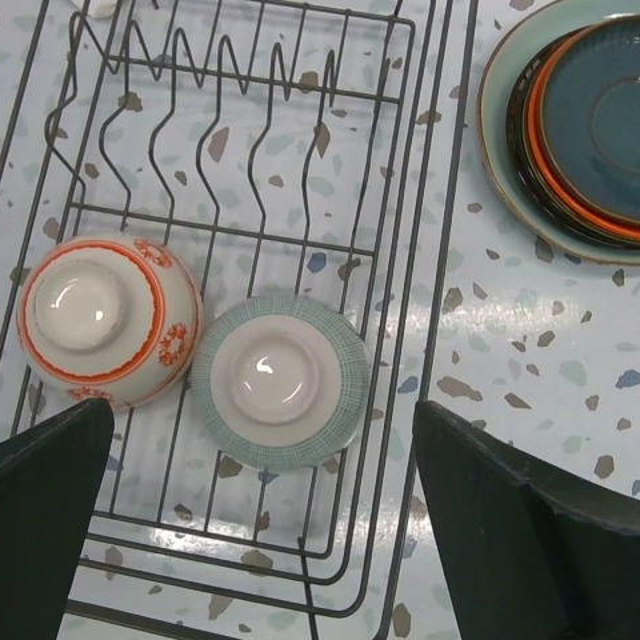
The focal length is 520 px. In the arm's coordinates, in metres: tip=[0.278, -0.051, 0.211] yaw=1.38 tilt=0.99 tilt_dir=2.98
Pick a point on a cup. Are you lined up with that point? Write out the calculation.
Cup: pixel (279, 380)
Going straight down, the gripper lands at: (280, 406)
Offset right in the image ≈ 0.000 m
Offset up in the image ≈ 0.012 m
Image right, in the arm's axes = (cos(yaw), sin(yaw)) = (cos(1.38), sin(1.38)) = (0.190, 0.982)
Image up, in the arm's axes = (-sin(yaw), cos(yaw)) = (-0.982, 0.190)
Move = offset right × image right + offset up × image up = 0.000 × (0.190, 0.982) + 0.012 × (-0.982, 0.190) = (-0.012, 0.002) m
Goal = tip + move = (0.278, -0.051) + (-0.012, 0.002) = (0.266, -0.049) m
Distance to move = √((-0.012)² + 0.002²) = 0.012 m
Lined up (within 0.02 m)? 0.012 < 0.02, so yes
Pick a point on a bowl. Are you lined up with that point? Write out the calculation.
Bowl: pixel (108, 319)
Going straight down, the gripper lands at: (280, 406)
Offset right in the image ≈ -0.089 m
Offset up in the image ≈ 0.044 m
Image right, in the arm's axes = (cos(yaw), sin(yaw)) = (cos(1.38), sin(1.38)) = (0.190, 0.982)
Image up, in the arm's axes = (-sin(yaw), cos(yaw)) = (-0.982, 0.190)
Move = offset right × image right + offset up × image up = -0.089 × (0.190, 0.982) + 0.044 × (-0.982, 0.190) = (-0.060, -0.079) m
Goal = tip + move = (0.278, -0.051) + (-0.060, -0.079) = (0.218, -0.130) m
Distance to move = √((-0.060)² + (-0.079)²) = 0.099 m
Lined up (within 0.02 m)? 0.099 ≥ 0.02, so no
